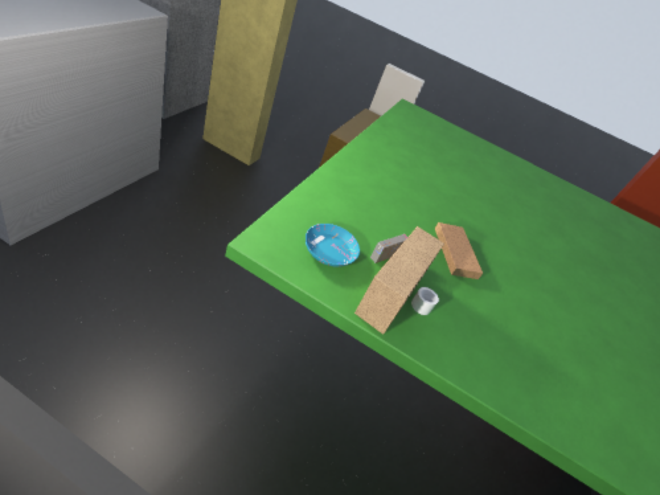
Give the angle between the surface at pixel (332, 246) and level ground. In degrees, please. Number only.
0
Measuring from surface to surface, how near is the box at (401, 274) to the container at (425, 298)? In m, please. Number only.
0.007
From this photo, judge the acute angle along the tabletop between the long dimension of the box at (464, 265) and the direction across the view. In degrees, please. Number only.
87
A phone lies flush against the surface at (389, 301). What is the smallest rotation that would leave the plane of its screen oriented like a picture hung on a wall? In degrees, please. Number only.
0
